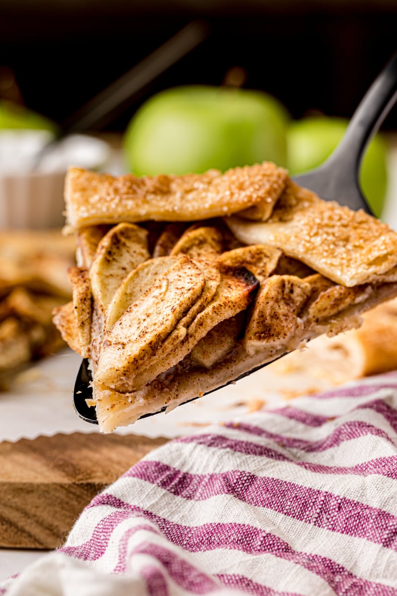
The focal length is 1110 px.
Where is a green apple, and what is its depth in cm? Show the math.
Position in the image: (206, 131)
Opposite edges: (125, 139), (287, 122)
Size in pixels = sqrt((287 - 125)^2 + (139 - 122)^2) = 163 px
Real size ≈ 8.0 cm
Depth = focal length * real size / size in pixels = 1110 * 8.0 / 163 = 54.5 cm
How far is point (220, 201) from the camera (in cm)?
36.5
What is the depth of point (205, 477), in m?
0.341
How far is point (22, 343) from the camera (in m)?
0.431
